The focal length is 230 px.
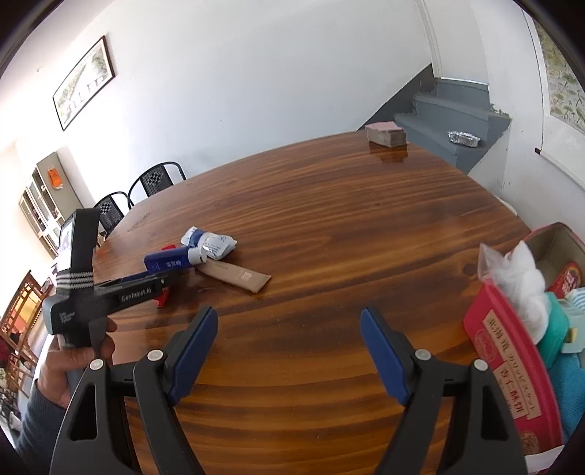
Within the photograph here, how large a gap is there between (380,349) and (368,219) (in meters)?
0.22

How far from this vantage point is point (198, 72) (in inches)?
51.05

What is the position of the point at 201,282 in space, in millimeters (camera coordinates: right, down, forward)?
(-112, 43, 272)

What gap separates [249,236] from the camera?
1.057 feet

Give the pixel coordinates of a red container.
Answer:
(512, 358)

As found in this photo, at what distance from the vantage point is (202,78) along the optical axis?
1333 millimetres

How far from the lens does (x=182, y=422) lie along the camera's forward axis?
13.6 cm

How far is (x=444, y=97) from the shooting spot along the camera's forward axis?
1.14 meters

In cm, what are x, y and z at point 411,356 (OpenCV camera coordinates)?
(4.8, 4.1, 7.1)

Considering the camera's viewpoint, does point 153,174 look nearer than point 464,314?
No

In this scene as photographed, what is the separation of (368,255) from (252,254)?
5.65 inches

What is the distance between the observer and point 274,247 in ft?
0.94

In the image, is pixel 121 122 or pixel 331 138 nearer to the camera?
pixel 331 138

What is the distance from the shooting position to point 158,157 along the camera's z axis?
5.835 feet

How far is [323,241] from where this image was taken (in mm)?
270

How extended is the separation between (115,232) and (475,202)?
2.991 ft

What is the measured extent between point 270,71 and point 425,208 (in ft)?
5.62

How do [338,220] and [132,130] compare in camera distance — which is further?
[132,130]
